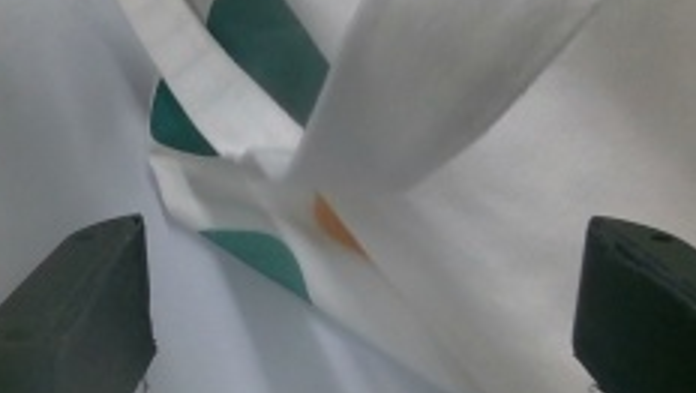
Prompt: is the surface at (82, 52) further away than 20 centimeters from cam
Answer in JSON.
Response: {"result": true}

Prompt: From this vantage point, how far off is the surface at (82, 199), in cm? Answer in JSON.
Response: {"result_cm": 26.8}

Prompt: What distance separates the surface at (94, 328) from the camera, in cm? Answer in JSON.
Response: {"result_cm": 7.3}

Prompt: Is it the surface at (79, 271) or the surface at (82, 64) that's farther from the camera? Answer in JSON.
Response: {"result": "surface at (82, 64)"}

Prompt: Tell me how far into the scene the surface at (340, 316) sits, measured from the camera. Measure in cm. Answer in JSON.
Response: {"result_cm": 22.0}

Prompt: How far from the camera would you say the surface at (382, 388) is, in cm? Answer in JSON.
Response: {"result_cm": 21.1}

Prompt: I want to know how far the surface at (82, 52) is from the surface at (94, 328). Measure in cm. Answer in JSON.
Response: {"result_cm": 28.4}

Prompt: What's the 3D distance the surface at (382, 388) to the surface at (340, 316), in cm? Answer in JSON.
Response: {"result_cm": 2.7}

